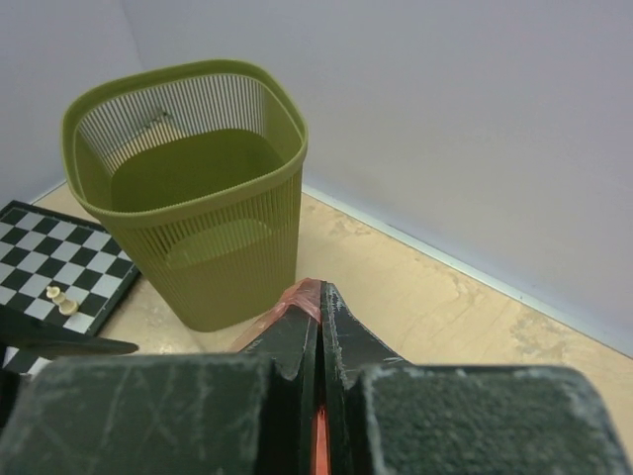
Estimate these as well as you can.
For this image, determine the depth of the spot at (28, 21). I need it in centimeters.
65.3cm.
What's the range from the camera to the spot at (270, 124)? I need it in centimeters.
53.0cm.
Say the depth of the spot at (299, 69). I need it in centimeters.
63.3cm.
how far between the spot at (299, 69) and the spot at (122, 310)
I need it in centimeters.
48.0cm.
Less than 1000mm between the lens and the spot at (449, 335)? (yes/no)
Yes.
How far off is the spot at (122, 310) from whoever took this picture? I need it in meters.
0.614m.
